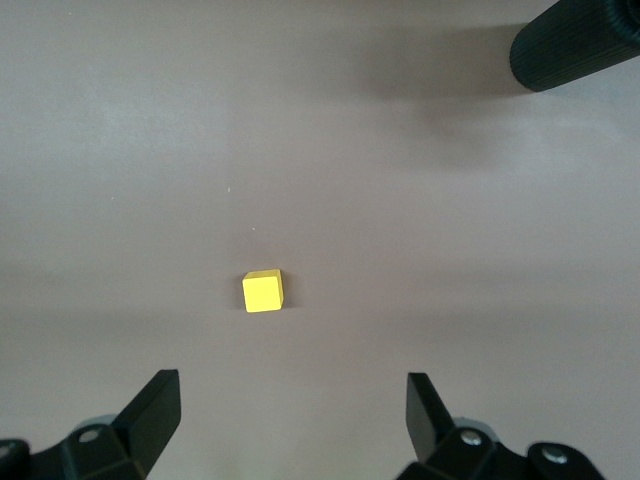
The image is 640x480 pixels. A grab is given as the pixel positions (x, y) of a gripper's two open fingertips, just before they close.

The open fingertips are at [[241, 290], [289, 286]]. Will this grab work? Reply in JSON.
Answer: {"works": true}

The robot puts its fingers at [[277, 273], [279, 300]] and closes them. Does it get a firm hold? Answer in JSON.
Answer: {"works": false, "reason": "too_narrow"}

